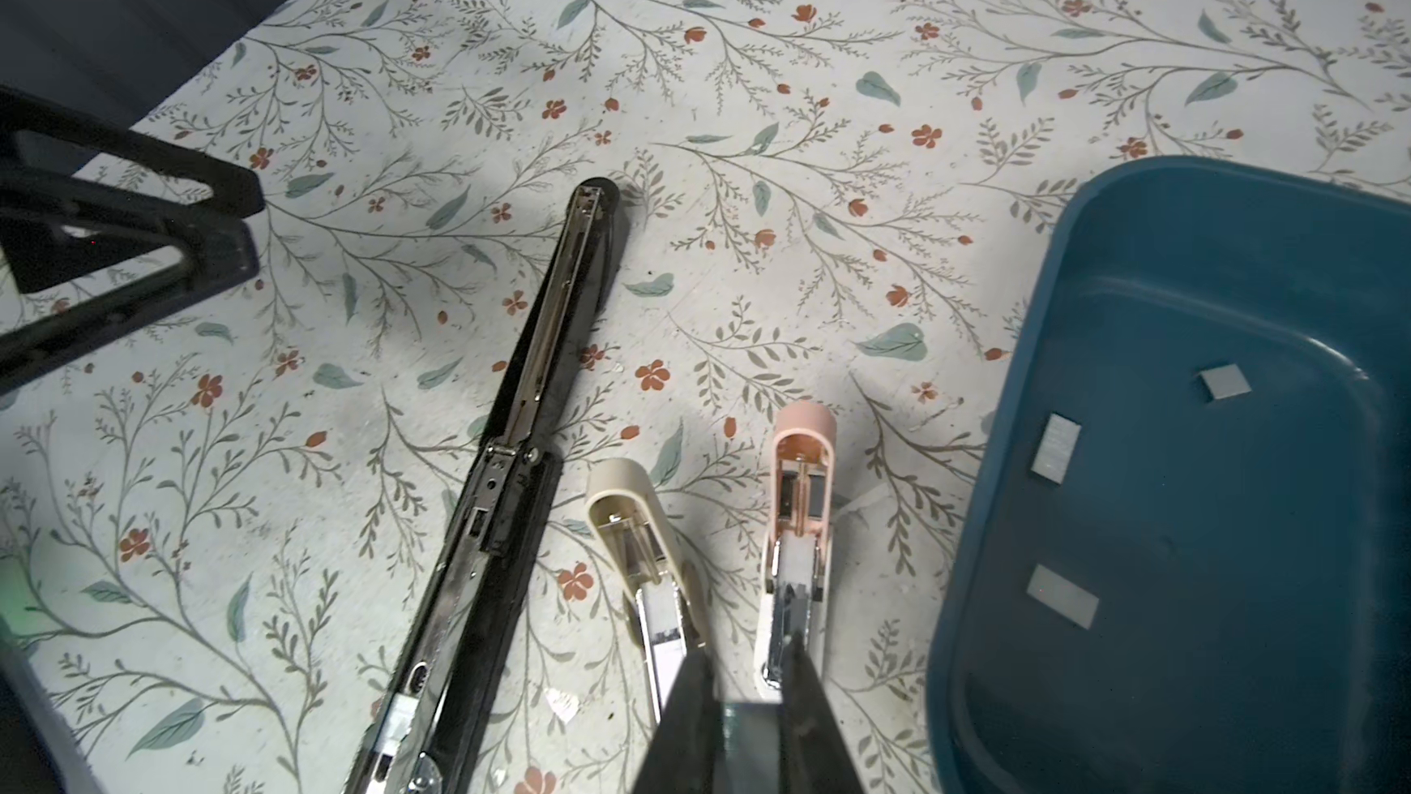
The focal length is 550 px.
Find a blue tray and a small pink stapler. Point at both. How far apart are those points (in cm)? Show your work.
Blue tray: pixel (1299, 697), depth ≈ 19.4 cm
Small pink stapler: pixel (797, 555), depth ≈ 21.7 cm
Offset in the image plane ≈ 18.1 cm
Depth offset = 21.7 - 19.4 = 2.3 cm
Total distance = sqrt(offset in the image plane^2 + depth offset^2) = sqrt(18.1^2 + 2.3^2) = 18.2 cm
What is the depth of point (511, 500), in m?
0.24
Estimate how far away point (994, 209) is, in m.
0.29
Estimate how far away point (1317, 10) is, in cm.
31.4
